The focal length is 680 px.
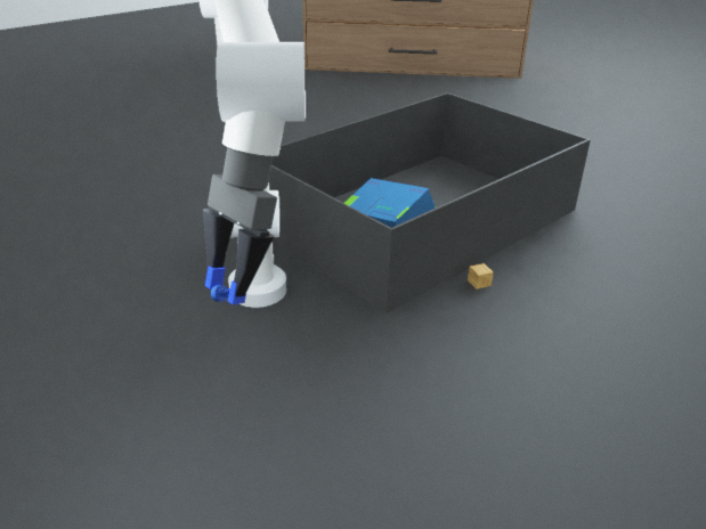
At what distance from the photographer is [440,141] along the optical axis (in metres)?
1.762

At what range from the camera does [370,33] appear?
2329 millimetres

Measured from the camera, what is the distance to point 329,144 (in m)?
1.491

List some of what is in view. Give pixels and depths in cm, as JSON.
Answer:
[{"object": "block", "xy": [480, 276], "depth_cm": 126.0}]

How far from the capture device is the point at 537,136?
154.9 cm

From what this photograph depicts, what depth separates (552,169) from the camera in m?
1.399

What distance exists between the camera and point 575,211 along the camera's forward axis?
60.82 inches

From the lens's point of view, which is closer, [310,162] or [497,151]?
[310,162]

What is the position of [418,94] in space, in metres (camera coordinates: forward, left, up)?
(2.219, -0.211, 0.555)

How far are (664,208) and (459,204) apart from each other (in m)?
0.627

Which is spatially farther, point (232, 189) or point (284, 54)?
point (232, 189)

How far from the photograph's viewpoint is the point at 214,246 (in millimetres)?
768

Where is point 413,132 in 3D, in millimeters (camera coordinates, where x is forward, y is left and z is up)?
(1672, -148, 323)

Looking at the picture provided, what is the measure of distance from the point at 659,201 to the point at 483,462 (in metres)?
0.955

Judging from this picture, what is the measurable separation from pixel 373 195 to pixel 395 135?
1.157 ft

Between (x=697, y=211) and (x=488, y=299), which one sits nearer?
(x=488, y=299)

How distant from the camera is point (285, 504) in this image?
0.857 m

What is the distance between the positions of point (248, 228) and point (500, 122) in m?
1.040
